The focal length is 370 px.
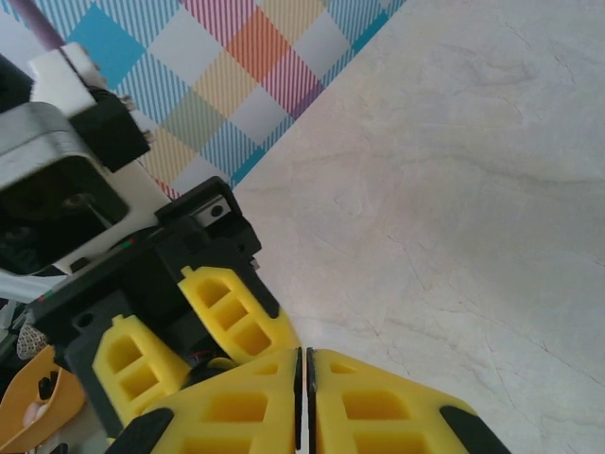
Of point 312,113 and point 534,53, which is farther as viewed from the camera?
point 312,113

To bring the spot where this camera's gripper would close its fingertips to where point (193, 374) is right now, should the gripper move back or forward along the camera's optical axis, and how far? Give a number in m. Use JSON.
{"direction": "forward", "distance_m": 0.030}

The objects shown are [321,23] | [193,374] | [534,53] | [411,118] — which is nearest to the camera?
[193,374]

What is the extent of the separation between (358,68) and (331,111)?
3.54 inches

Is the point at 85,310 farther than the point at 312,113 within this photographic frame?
No

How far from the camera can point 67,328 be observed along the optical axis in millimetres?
144

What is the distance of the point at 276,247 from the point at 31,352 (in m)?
0.647

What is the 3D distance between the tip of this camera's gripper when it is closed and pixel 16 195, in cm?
8.7

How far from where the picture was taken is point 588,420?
0.834ft

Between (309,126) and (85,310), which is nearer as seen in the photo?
(85,310)

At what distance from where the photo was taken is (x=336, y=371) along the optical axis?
79mm

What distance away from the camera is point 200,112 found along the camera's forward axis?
66.9cm

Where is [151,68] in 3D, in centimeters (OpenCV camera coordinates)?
(-23.8, -26.0, 60.1)

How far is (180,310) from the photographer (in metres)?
0.169

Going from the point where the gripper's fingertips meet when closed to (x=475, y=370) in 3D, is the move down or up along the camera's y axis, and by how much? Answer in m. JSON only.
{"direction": "down", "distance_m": 0.085}

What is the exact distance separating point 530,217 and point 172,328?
1.074 feet

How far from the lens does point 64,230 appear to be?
118mm

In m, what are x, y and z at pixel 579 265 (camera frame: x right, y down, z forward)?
(0.229, 0.030, 0.299)

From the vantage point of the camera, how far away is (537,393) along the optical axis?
278 millimetres

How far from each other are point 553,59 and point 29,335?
3.492 feet

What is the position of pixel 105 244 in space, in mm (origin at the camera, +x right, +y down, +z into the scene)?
(-81, 7, 155)

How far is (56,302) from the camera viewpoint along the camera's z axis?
0.139 metres

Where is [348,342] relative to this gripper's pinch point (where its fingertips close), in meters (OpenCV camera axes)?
(0.053, 0.089, 0.308)

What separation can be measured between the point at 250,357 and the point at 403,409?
73 millimetres

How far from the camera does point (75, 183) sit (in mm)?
105

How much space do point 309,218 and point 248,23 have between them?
357 mm

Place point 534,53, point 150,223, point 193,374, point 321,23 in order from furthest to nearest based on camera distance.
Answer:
point 321,23 > point 534,53 > point 150,223 > point 193,374
